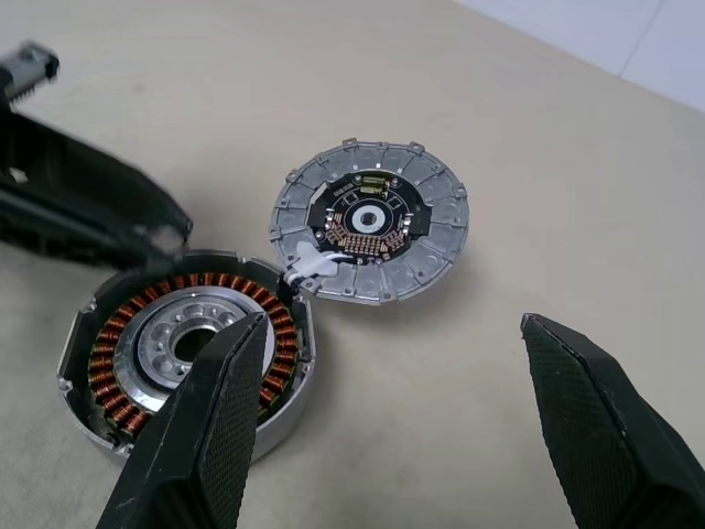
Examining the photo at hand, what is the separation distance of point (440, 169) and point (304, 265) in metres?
0.077

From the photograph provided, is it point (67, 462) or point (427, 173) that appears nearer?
point (67, 462)

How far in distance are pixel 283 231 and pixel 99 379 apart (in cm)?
9.1

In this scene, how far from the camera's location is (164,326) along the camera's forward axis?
0.549 feet

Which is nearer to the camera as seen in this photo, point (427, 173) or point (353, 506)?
point (353, 506)

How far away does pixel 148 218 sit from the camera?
15.3 cm

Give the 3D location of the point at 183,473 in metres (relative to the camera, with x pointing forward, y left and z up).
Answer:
(0.058, 0.023, -0.028)

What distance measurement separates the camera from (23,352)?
18.0cm

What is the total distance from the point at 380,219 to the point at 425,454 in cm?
9.9

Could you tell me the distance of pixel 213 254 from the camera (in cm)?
18.9

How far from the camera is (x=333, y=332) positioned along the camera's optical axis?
0.202 metres

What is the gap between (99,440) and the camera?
0.129 m

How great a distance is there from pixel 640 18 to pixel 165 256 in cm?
44.5

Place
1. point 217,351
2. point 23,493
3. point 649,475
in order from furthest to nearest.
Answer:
point 23,493, point 217,351, point 649,475

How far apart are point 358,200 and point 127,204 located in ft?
0.322

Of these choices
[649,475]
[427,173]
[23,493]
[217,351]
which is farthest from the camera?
[427,173]

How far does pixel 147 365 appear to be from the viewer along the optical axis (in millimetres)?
153

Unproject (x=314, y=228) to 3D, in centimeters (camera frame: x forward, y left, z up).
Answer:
(19.9, 1.7, 1.5)

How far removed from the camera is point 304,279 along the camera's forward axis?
18.1cm

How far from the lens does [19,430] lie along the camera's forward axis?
0.158 m

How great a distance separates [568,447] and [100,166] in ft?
0.538

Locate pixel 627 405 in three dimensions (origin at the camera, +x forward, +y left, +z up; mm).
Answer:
(70, -44, -23)

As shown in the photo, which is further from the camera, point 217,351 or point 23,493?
point 23,493
